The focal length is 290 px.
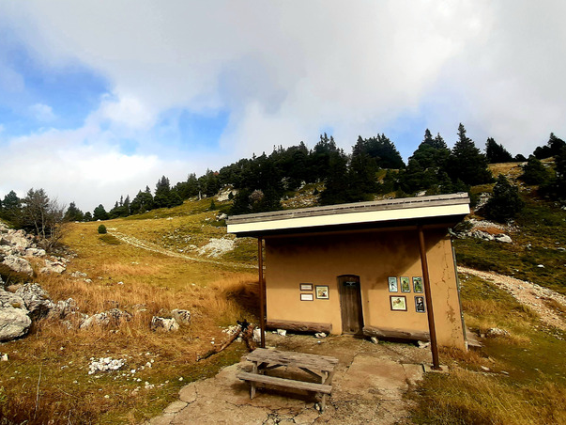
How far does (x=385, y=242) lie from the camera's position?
1137 centimetres

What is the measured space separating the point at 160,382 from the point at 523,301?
20467 mm

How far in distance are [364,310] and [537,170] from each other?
48608mm

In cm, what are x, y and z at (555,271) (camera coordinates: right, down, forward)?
(2114, 460, 2253)

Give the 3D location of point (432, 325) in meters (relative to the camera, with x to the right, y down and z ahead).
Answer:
(4.31, 3.29, 8.33)

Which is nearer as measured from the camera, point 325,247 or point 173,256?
point 325,247

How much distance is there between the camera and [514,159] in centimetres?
6883

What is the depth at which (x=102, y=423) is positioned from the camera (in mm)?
5227

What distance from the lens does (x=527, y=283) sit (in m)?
21.0

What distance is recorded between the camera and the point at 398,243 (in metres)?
11.2

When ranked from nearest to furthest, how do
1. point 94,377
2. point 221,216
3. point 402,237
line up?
point 94,377 < point 402,237 < point 221,216

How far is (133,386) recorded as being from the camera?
6855mm

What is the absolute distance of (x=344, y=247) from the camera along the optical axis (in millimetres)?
11836

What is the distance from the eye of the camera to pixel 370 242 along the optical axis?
1155 centimetres

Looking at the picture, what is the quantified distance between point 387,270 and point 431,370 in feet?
12.5

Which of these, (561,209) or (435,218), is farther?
(561,209)

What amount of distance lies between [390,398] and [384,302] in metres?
4.83

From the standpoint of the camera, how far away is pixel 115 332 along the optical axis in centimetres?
996

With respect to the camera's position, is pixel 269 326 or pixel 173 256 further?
pixel 173 256

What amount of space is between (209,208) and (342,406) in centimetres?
6566

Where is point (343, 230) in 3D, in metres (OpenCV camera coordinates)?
(2.36, 0.74, 11.32)

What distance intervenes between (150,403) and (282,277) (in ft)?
23.3

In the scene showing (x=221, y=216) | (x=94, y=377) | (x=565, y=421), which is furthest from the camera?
(x=221, y=216)
